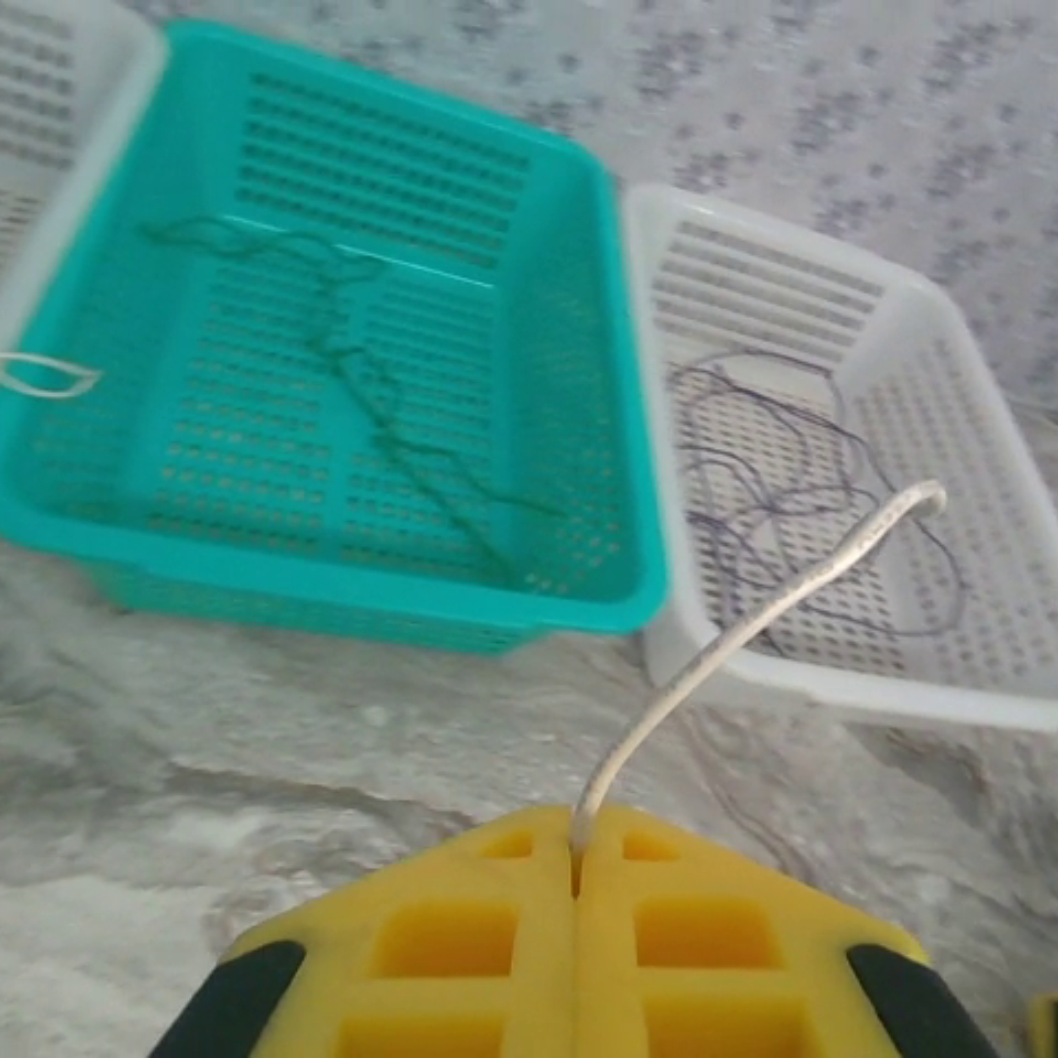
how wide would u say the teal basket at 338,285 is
About 10.1 inches
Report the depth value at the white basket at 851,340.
About 25.2 inches
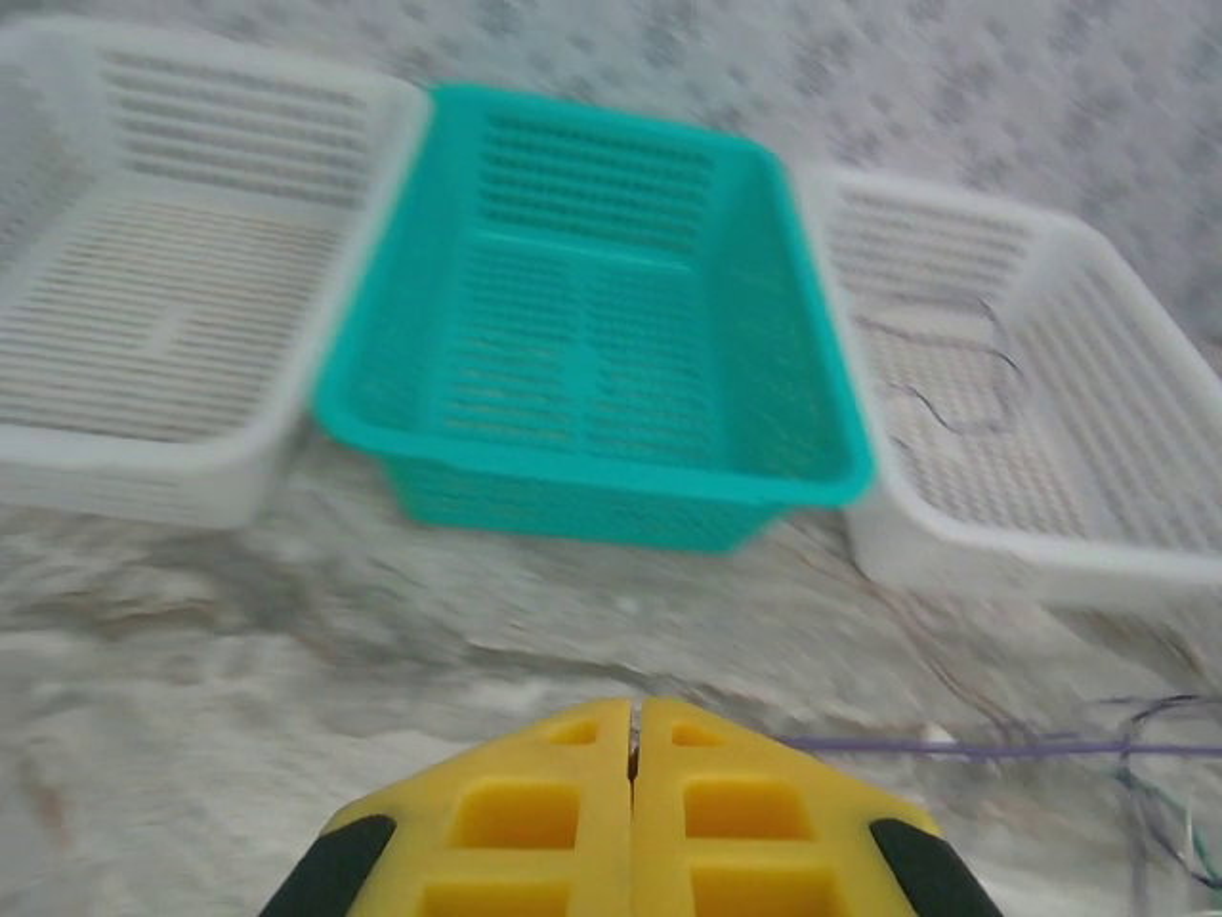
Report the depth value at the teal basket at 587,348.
About 20.8 inches
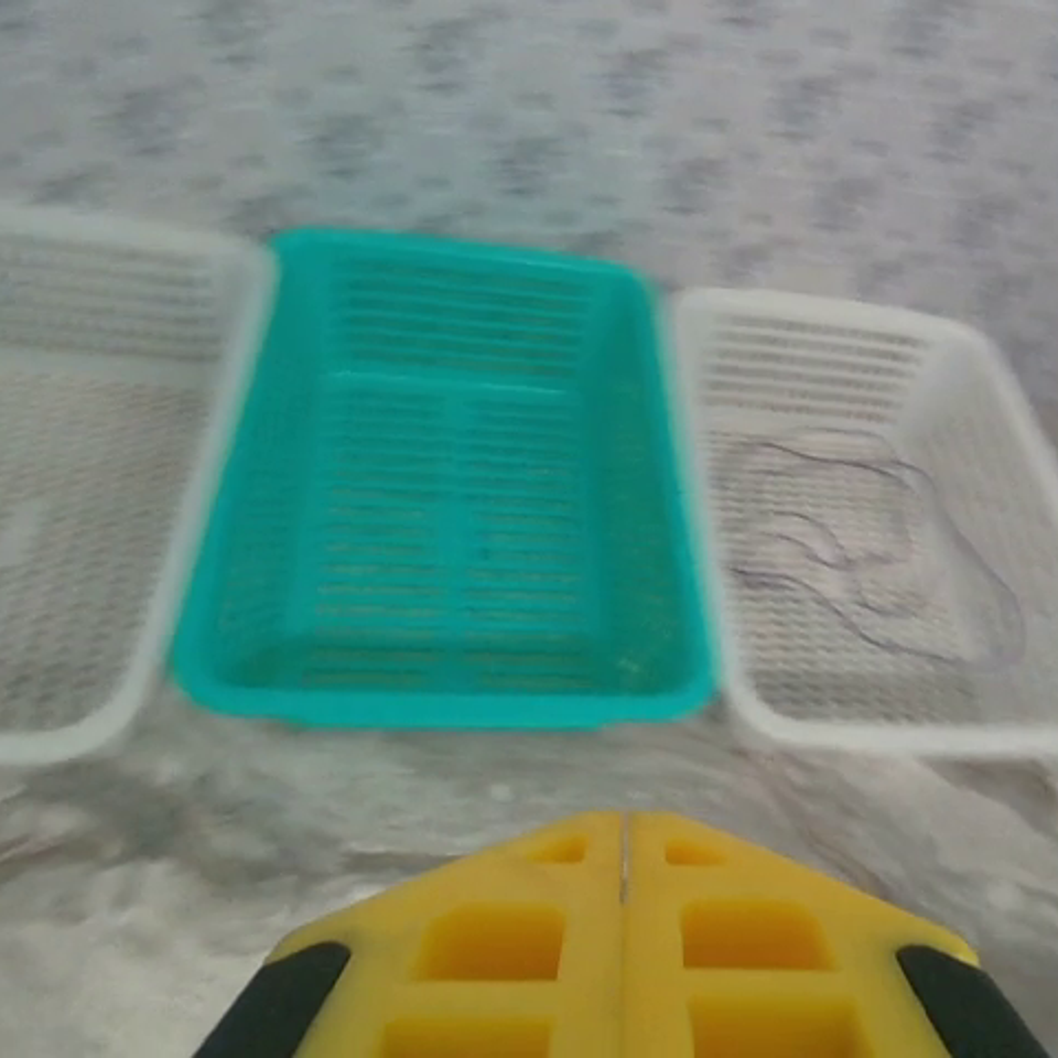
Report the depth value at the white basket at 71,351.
About 23.0 inches
